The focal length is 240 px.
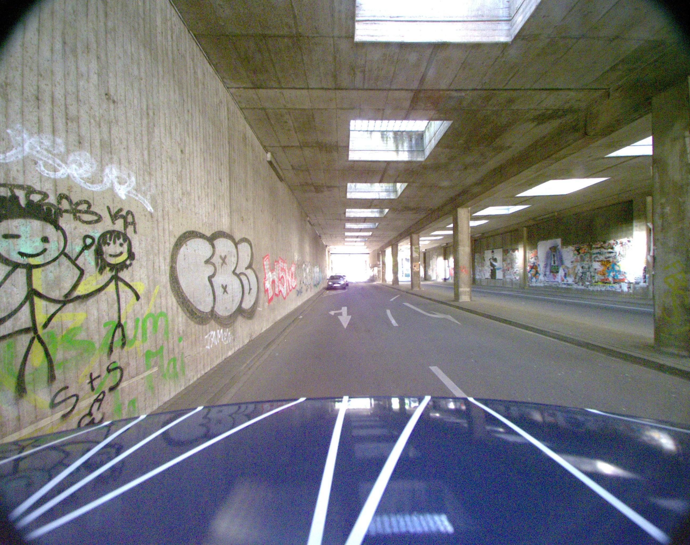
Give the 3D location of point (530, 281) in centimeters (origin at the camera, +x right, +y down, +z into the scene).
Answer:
(1321, 44, 1741)

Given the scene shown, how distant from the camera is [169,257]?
2.98m

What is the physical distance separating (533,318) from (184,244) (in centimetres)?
888

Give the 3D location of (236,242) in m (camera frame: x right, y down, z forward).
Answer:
(-2.19, -0.65, 4.84)

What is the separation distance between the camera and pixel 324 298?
15.9 m

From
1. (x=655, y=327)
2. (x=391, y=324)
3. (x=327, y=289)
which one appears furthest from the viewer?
(x=327, y=289)

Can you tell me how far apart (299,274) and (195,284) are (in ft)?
27.1

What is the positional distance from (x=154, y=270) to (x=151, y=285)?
7.2 inches

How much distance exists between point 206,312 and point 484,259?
81.4 ft

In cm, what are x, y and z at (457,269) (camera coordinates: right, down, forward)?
(484, -24, 1058)

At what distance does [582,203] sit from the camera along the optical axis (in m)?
12.5

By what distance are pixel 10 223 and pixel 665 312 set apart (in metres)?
7.45

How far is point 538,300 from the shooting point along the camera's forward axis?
1242 cm

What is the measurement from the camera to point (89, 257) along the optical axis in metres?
2.04

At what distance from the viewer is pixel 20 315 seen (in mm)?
1606

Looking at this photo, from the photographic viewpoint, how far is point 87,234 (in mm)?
2029

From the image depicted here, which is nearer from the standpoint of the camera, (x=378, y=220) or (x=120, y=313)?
(x=120, y=313)

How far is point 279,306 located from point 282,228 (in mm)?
2767

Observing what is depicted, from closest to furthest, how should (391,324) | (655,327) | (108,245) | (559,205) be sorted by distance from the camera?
(108,245) < (655,327) < (391,324) < (559,205)

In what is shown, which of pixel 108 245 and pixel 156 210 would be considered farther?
pixel 156 210

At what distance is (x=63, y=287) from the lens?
6.10 ft

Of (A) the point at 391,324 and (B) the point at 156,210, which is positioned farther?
(A) the point at 391,324

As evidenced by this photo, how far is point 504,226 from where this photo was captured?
1865cm
